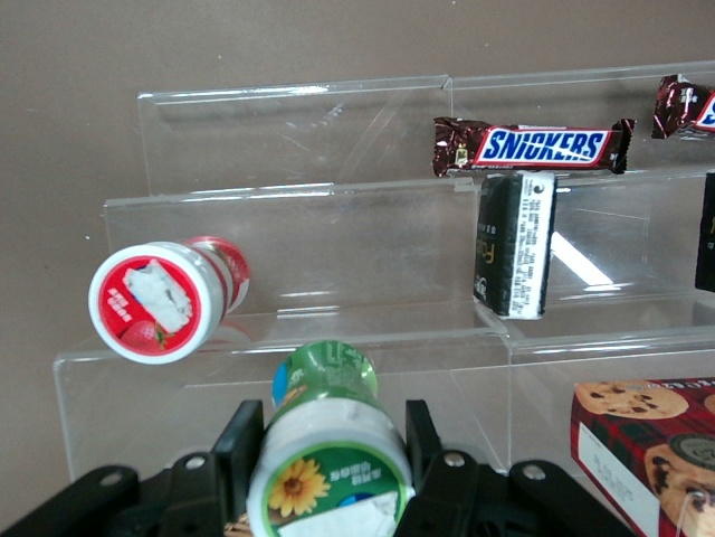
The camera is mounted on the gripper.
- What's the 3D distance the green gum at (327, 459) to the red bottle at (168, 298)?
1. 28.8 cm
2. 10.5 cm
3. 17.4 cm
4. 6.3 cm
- 2
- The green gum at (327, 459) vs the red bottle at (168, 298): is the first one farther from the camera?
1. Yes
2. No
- 2
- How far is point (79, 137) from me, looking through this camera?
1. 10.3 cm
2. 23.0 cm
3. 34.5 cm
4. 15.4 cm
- 3
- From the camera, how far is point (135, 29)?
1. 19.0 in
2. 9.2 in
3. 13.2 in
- 3
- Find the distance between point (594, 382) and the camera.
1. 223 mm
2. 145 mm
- 1
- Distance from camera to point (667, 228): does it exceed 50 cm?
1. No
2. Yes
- 1
